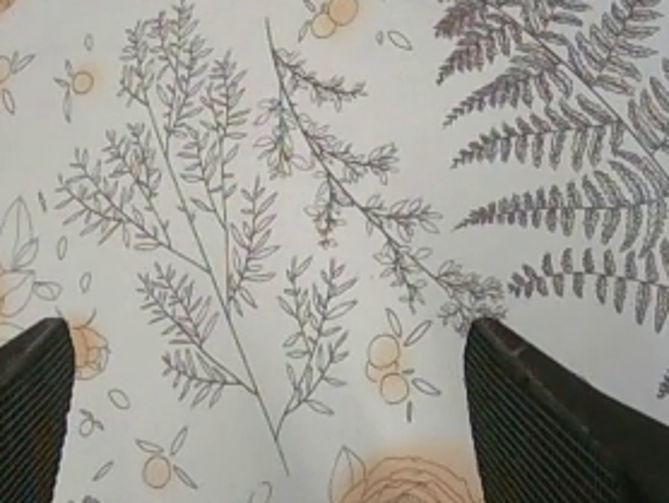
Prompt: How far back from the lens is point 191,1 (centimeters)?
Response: 30.7

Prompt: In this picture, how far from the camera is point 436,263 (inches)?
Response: 10.4

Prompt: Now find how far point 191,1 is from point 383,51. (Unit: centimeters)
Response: 7.1

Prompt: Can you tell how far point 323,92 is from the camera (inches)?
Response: 11.2

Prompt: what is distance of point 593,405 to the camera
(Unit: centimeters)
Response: 11.0

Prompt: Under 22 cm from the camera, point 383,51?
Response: No

